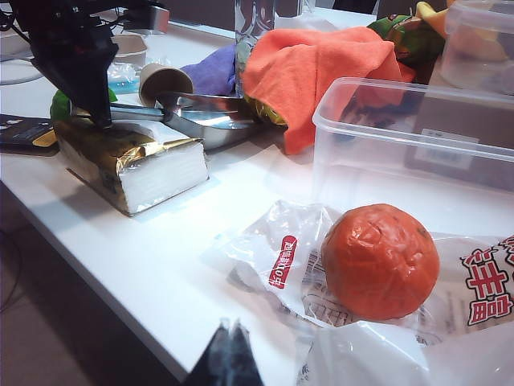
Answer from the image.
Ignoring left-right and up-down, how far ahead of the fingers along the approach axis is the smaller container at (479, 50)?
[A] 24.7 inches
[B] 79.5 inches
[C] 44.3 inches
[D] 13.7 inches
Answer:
[D] 13.7 inches
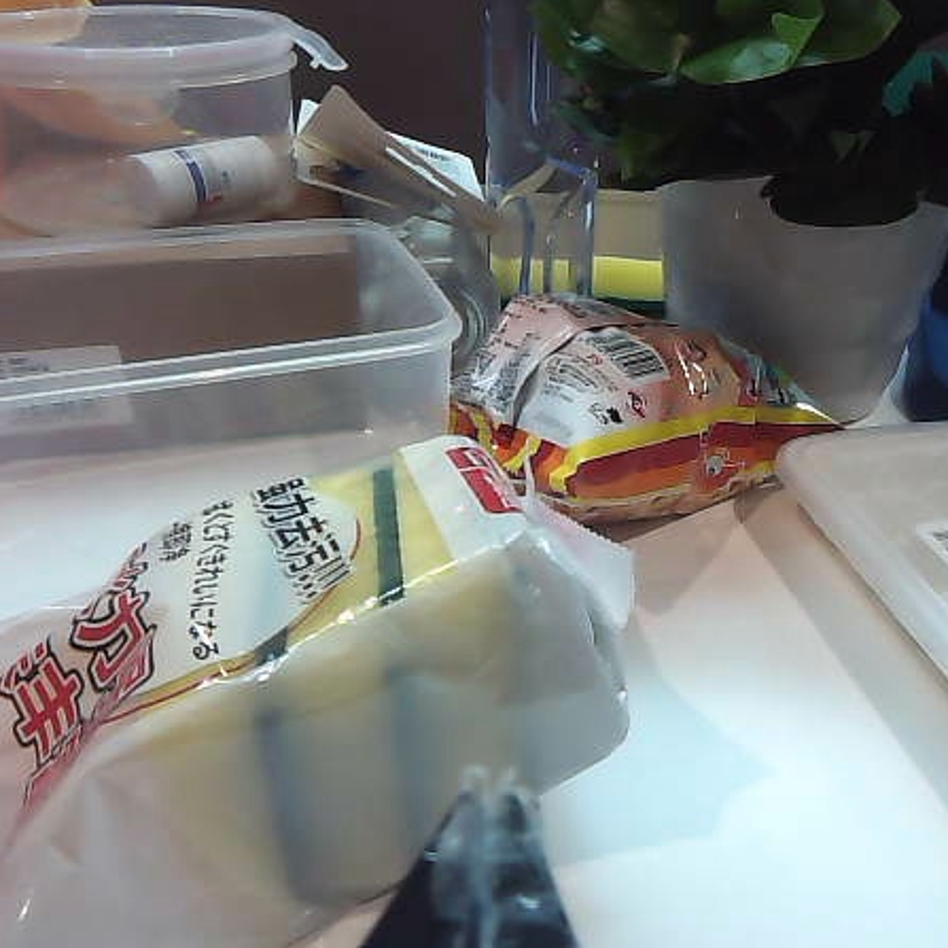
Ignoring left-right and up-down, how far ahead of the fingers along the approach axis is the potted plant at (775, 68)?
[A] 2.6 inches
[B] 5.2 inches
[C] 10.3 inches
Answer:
[C] 10.3 inches
